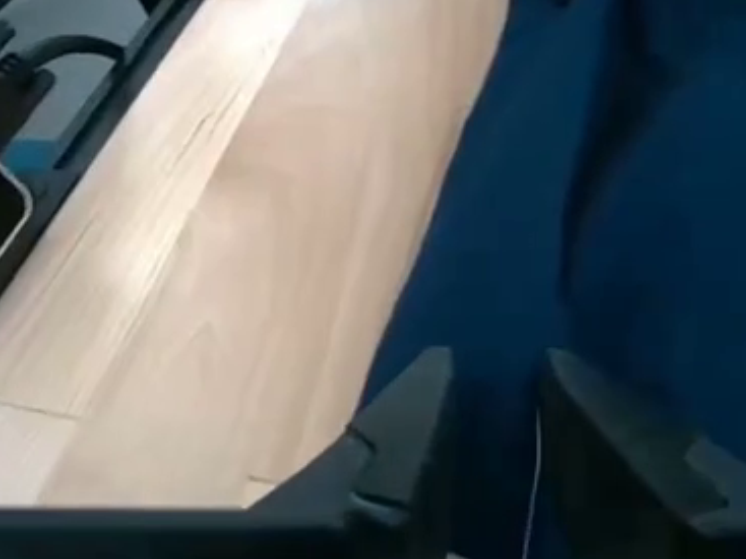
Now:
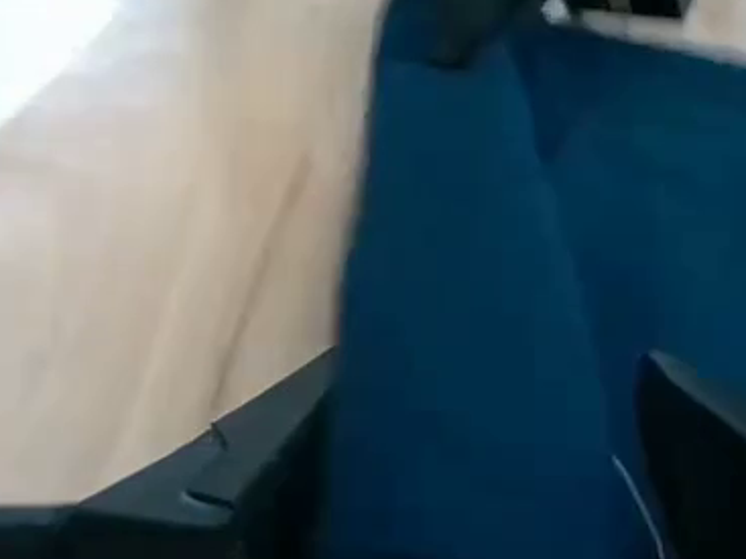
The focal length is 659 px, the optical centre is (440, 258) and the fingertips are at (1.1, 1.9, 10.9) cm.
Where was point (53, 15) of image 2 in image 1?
[258, 22]
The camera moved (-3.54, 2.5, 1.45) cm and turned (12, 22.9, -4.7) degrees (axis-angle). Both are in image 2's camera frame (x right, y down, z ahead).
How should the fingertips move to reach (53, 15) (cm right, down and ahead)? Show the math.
Match in image 1: (258, 22)
Lens distortion: small
Corrected for the turn = (258, 22) rotated by (-12, -22.9, 4.7) degrees = (-38, 110)
Shift in y = 110 − 15 = 95 px
Pixels from centre = 110 − 258 = -148 px
Depth = (focal length × move down − pixels from centre × move ahead) / shift = (659 × 2.5 − (-148) × 1.45) / 95 = (1647.5 − (-214.6)) / 95 = 1862.1 / 95 = 19.6 cm
Right of the camera = (x − centre x) × depth / focal length = (53 − 440) × 19.6 / 659 = -11.5 cm
Down from the camera = (y − centre y) × depth / focal length = (15 − 258) × 19.6 / 659 = -7.2 cm
Offset = (right, down, depth) − fingertips = (-11.5, -7.2, 19.6) − (1.1, 1.9, 10.9) = (-12.6, -9.1, 8.7) cm
Would closing now pinch that exact spot? no
